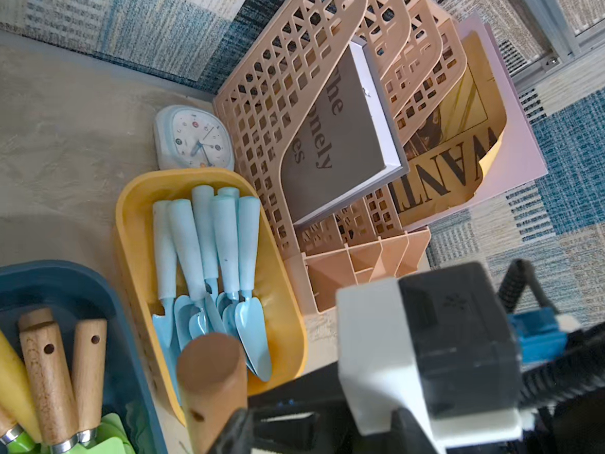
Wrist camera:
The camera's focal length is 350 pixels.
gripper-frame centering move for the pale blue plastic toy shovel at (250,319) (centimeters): left: 9; down: 18
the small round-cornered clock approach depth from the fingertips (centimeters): 36
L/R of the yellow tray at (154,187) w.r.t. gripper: left
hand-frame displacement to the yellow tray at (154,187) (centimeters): left: 17; down: 4; forward: 27
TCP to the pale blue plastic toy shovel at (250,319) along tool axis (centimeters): 24
